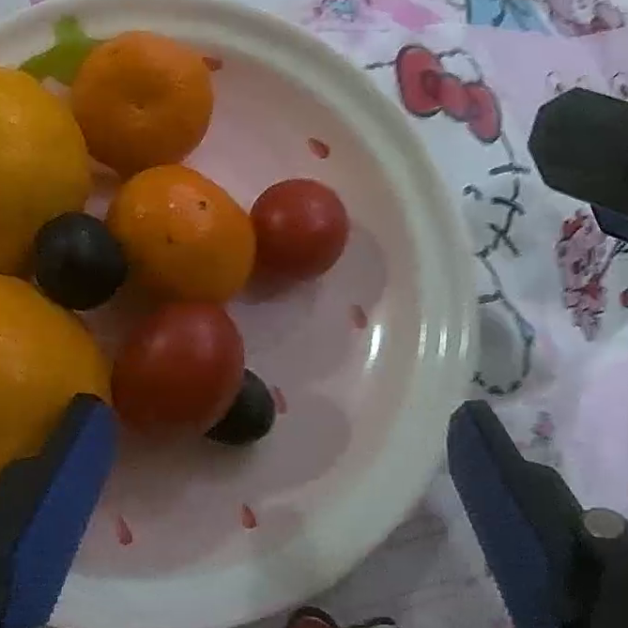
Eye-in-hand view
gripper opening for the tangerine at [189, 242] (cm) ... 4
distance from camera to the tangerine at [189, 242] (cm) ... 15
